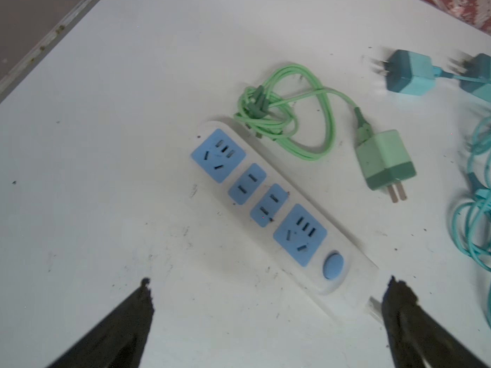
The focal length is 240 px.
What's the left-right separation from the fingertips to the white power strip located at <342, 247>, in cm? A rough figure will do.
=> 6 centimeters to the right
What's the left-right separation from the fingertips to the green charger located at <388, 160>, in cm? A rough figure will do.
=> 11 centimeters to the right
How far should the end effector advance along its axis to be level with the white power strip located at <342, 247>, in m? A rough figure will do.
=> 0.08 meters
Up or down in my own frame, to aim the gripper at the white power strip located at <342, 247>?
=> down
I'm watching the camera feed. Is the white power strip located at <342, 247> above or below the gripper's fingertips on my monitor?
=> above
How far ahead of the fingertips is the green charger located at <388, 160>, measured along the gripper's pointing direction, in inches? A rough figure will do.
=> 5 inches
